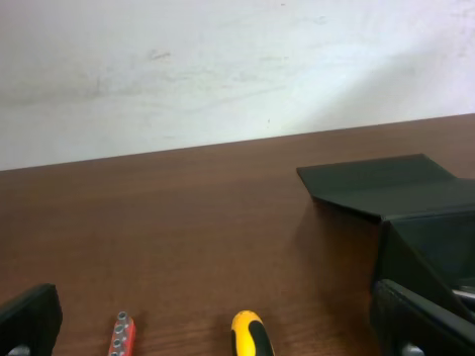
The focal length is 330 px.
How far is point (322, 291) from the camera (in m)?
0.309
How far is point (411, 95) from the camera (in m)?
0.630
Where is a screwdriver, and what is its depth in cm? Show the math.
Position in the image: (244, 327)
Edge pixels: (233, 339), (268, 336)
Size in pixels = sqrt((268 - 233)^2 + (339 - 336)^2) = 35 px
True size ≈ 2.6 cm
Depth = focal length * true size / size in pixels = 330 * 2.6 / 35 = 24.5 cm
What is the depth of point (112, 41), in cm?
53.8
